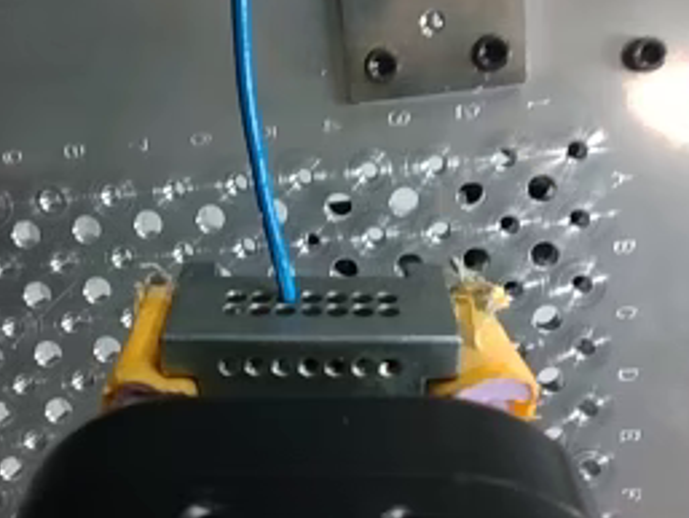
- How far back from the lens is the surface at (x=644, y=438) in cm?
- about 25.5cm
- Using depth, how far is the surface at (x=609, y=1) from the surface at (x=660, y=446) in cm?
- about 13.5cm
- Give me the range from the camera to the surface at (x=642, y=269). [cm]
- about 24.4cm
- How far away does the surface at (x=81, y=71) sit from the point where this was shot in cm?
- about 24.1cm
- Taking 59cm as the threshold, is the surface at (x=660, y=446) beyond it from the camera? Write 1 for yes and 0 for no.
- 0
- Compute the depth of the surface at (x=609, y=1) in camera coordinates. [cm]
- about 22.9cm
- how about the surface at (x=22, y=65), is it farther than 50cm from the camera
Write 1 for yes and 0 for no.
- 0
